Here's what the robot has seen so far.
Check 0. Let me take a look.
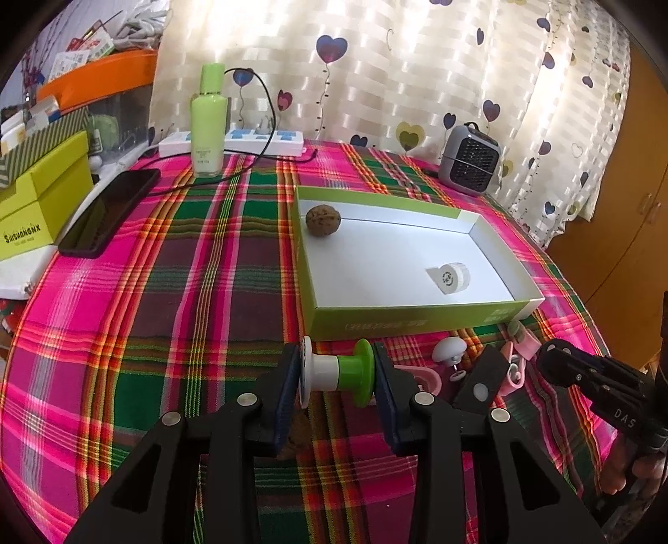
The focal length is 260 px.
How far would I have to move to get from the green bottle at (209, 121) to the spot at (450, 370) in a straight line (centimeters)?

35.7

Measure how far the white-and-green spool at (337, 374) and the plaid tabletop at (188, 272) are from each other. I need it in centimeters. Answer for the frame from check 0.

14.8

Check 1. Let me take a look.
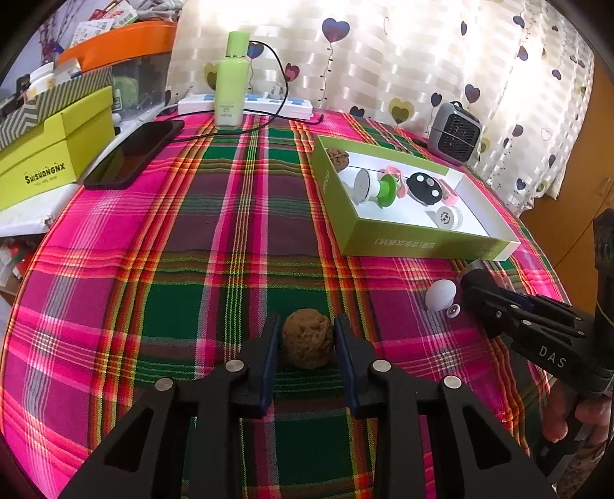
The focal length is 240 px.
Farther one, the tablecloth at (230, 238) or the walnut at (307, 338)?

tablecloth

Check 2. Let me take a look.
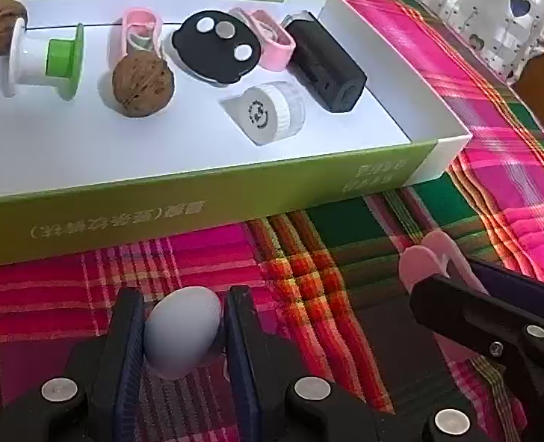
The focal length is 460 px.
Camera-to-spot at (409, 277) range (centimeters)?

16.5

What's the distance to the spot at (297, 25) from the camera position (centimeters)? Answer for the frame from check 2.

25.9

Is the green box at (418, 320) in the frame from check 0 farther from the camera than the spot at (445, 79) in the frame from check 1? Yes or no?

no

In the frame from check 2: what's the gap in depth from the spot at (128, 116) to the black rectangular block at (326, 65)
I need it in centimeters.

5.0

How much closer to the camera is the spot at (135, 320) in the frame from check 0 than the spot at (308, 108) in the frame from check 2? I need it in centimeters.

10.8

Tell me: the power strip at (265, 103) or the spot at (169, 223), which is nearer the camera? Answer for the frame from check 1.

spot at (169, 223)

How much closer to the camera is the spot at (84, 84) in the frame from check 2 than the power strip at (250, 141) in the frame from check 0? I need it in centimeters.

15.3

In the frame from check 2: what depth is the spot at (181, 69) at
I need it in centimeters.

22.9

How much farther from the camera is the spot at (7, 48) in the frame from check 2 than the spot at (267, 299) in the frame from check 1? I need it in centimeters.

4.6

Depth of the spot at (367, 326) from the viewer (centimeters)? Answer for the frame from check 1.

13.9

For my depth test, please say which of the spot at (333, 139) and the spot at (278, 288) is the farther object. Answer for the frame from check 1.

spot at (333, 139)

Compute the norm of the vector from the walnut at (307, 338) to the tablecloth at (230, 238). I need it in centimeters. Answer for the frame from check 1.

9.4

